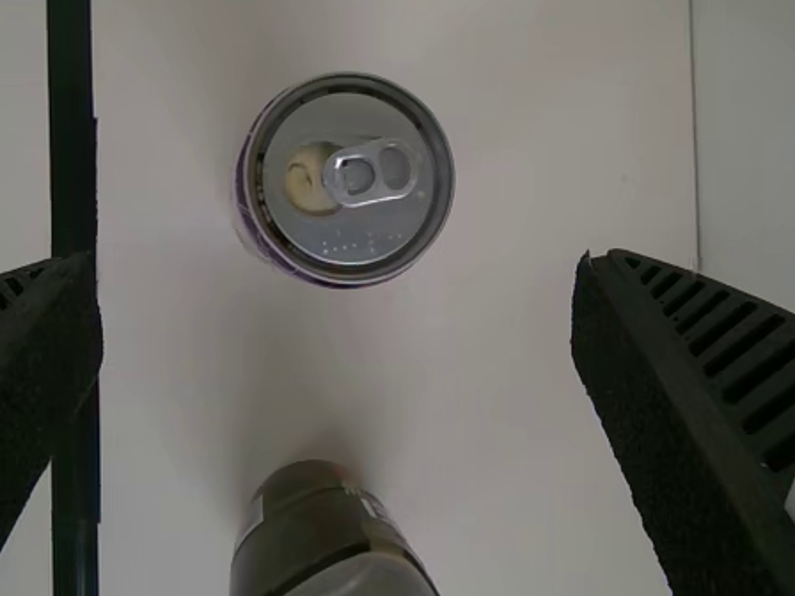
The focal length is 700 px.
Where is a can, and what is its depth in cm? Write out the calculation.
Position in the image: (343, 185)
Endpoints: (296, 277), (393, 83)
Apparent span = √((393 - 296)² + (277 - 83)²) = 217 px
Physical span ≈ 5.6 cm
Distance from the camera = focal length × physical span / apparent span = 700 × 5.6 / 217 = 18.1 cm
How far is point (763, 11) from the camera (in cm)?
32.8
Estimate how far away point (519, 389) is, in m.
0.347
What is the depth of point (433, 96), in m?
0.342
